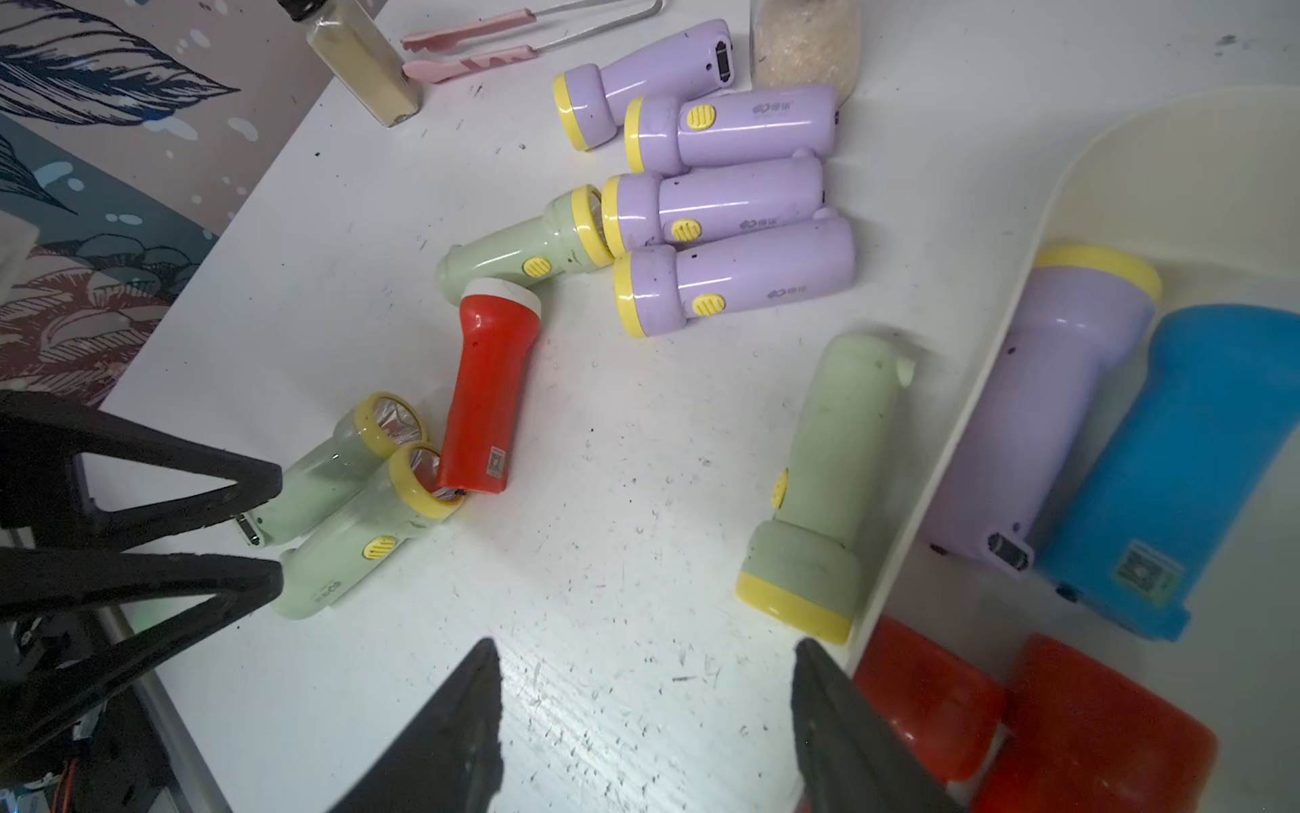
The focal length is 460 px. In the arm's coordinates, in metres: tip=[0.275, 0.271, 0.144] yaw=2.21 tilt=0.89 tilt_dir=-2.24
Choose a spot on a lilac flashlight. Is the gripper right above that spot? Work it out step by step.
Lilac flashlight: at (787, 263)
Spot straight below the gripper: (734, 629)
Error right in the picture ≈ 0.041 m
Error up in the picture ≈ 0.156 m
Picture right, in the arm's axes = (cos(yaw), sin(yaw)) = (cos(2.21), sin(2.21)) = (-0.597, 0.803)
Picture up, in the arm's axes = (-sin(yaw), cos(yaw)) = (-0.803, -0.597)
Move = error right * picture right + error up * picture up = 0.041 * (-0.597, 0.803) + 0.156 * (-0.803, -0.597) = (-0.150, -0.060) m
New position = tip + move = (0.275, 0.271) + (-0.150, -0.060) = (0.125, 0.211) m
Distance to move = sqrt((-0.150)^2 + (-0.060)^2) = 0.162 m
Lined up (within 0.02 m)? 0.162 >= 0.02, so no
